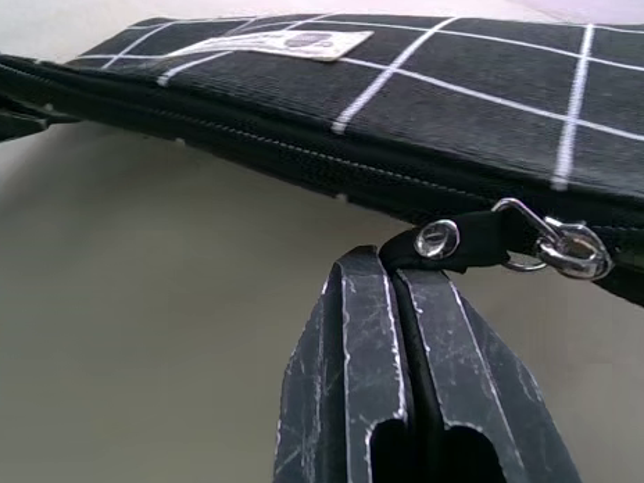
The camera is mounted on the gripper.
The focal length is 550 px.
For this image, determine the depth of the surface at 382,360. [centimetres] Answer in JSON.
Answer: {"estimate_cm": 6.5}
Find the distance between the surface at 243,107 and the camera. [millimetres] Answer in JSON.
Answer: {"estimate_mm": 115}
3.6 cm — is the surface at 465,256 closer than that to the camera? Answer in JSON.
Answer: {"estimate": false}
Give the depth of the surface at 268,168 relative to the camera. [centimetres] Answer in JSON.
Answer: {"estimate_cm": 11.8}
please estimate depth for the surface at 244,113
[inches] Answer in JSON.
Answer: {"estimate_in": 4.5}
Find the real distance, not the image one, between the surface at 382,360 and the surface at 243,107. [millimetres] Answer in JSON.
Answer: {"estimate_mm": 70}
